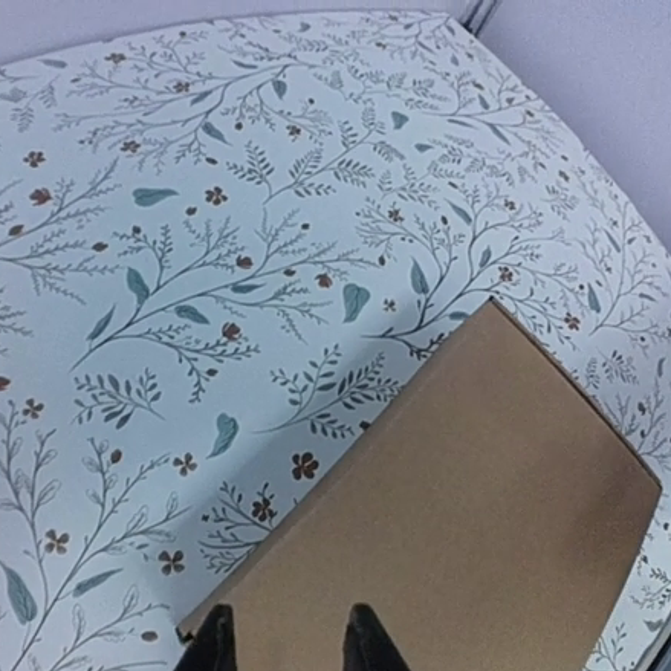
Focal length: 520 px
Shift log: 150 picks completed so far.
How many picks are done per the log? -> 150 picks
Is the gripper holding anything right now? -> It doesn't look like it's holding anything; the dark fingertips are apart over the brown surface.
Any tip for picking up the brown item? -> Grip it by opposite edges and don't squeeze hard, since it looks like cardboard and could dent.
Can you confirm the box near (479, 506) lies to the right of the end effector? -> Yes
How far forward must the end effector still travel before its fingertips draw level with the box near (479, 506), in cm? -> About 13.1 centimeters.
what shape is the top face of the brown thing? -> Roughly rectangular
